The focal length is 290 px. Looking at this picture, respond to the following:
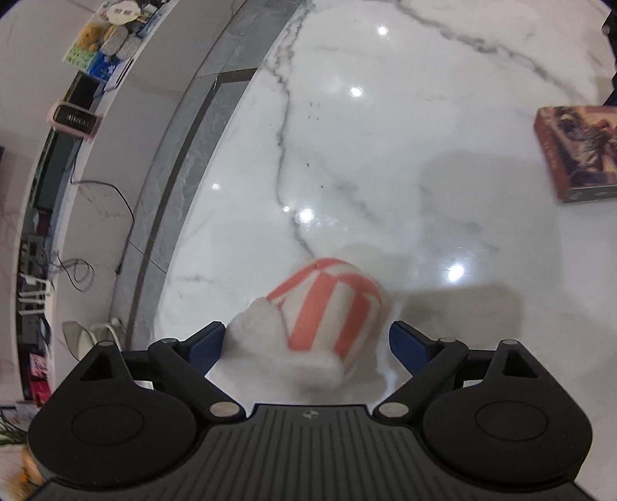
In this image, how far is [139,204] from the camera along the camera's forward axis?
1.073 m

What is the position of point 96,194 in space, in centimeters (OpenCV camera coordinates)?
(-85.5, -25.6, 89.5)

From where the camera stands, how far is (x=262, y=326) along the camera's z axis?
126 millimetres

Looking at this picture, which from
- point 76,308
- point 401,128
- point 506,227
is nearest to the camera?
point 506,227

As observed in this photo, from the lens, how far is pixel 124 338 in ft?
3.397

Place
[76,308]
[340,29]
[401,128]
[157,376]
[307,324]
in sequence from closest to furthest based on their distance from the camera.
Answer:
[157,376] → [307,324] → [401,128] → [340,29] → [76,308]

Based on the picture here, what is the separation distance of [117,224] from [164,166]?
325 mm

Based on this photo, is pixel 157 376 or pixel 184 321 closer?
pixel 157 376

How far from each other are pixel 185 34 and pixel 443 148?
1.330m

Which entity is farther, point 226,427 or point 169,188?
point 169,188

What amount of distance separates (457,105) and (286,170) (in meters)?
0.141

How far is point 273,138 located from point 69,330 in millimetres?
1199

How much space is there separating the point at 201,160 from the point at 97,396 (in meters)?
0.976

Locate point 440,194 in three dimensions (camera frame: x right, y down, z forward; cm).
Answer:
(8.1, -3.9, 16.3)

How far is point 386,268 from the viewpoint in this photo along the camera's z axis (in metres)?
0.175

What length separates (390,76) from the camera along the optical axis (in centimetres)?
18.7

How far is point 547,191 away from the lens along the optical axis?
12.9 centimetres

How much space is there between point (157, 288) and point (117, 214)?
404 millimetres

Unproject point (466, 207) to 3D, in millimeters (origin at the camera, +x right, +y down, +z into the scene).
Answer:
(95, -31, 155)

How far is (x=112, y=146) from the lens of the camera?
0.878m

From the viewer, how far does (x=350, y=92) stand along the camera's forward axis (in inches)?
7.93

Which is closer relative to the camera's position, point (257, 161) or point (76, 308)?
point (257, 161)

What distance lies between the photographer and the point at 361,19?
20.5 cm
